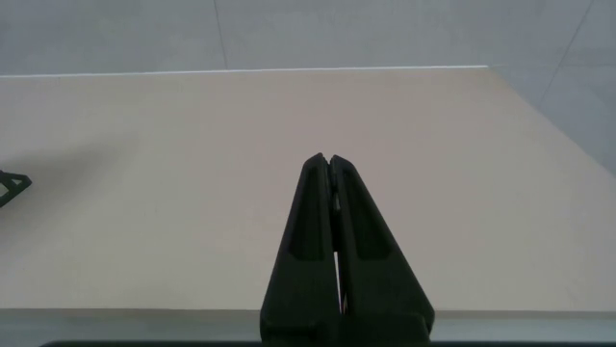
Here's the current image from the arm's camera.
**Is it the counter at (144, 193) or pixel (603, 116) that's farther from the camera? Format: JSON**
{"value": "pixel (603, 116)"}

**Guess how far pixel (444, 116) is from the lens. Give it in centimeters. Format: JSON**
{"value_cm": 55}

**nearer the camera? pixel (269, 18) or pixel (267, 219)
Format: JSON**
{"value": "pixel (267, 219)"}

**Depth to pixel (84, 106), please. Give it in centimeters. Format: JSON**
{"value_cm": 61}

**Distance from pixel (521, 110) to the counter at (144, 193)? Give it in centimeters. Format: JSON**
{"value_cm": 63}

